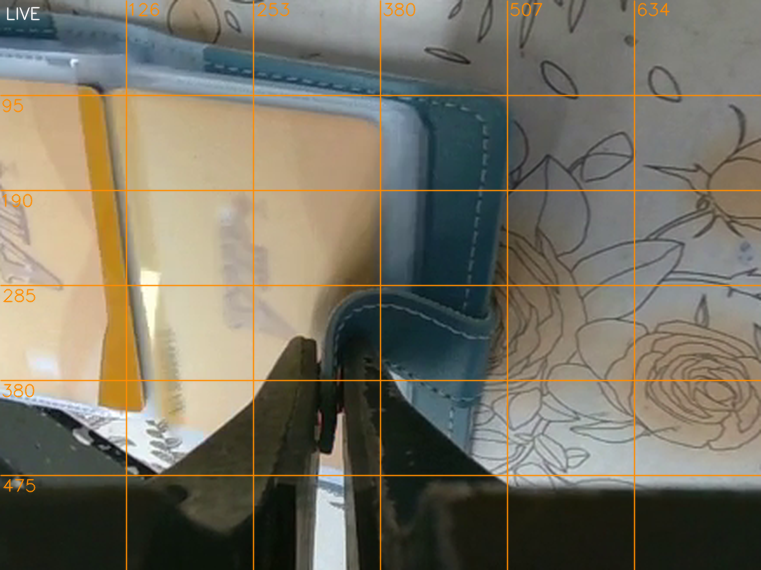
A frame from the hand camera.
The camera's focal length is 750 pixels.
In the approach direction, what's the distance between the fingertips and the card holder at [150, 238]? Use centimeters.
Around 2 cm
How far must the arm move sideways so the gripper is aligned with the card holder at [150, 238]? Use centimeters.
Left: 4 cm
